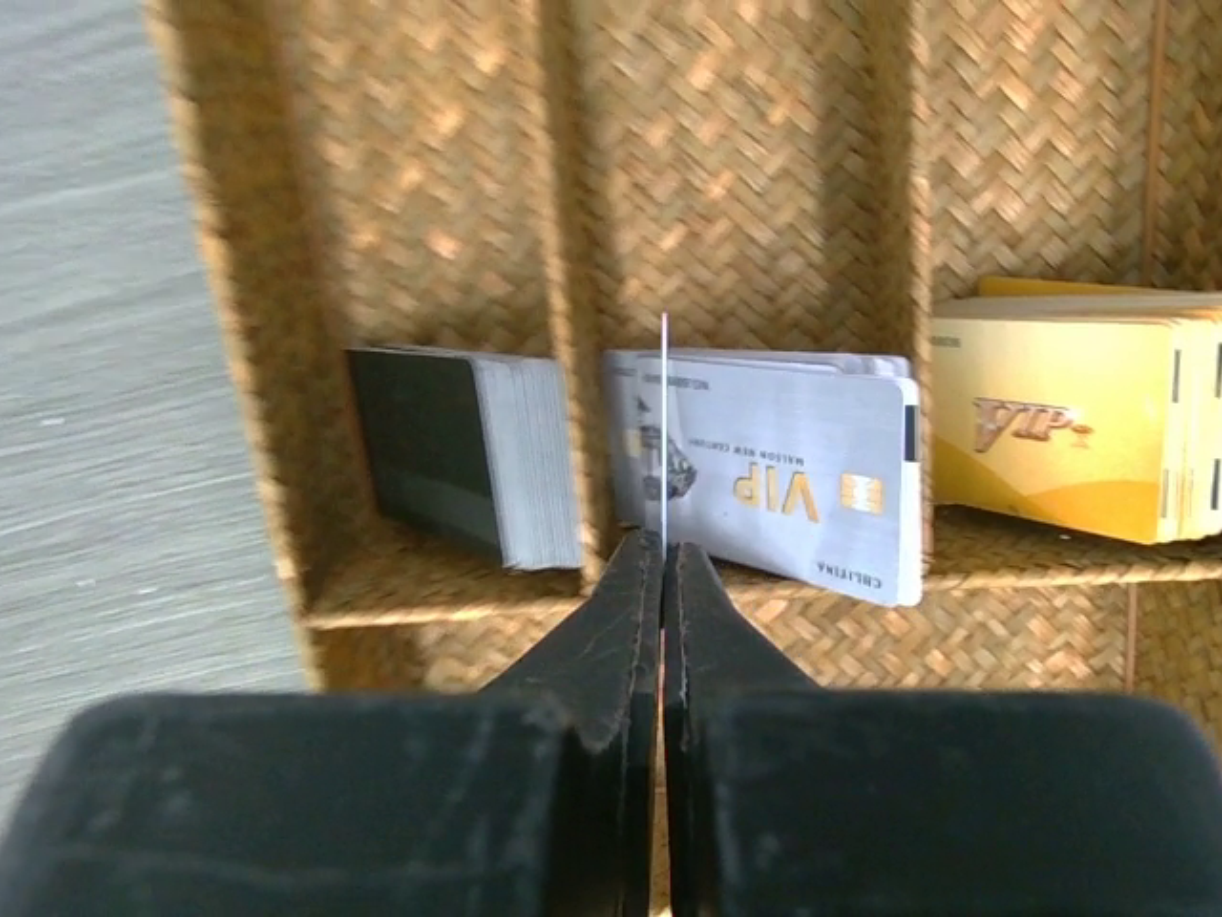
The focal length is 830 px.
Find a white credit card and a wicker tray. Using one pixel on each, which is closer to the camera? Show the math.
White credit card: at (791, 488), depth ~ 20.6 cm
Wicker tray: at (505, 176), depth ~ 24.6 cm
Comparison: 20.6 < 24.6
Closer: white credit card
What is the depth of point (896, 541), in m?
0.188
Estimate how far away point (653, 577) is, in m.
0.119
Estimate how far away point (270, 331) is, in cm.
21.8
